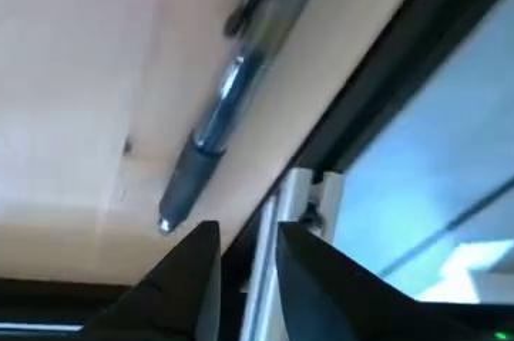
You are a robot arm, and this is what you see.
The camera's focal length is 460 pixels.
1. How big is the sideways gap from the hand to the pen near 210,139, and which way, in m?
left by 0.011 meters
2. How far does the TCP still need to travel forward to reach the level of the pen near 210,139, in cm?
~2.5 centimeters
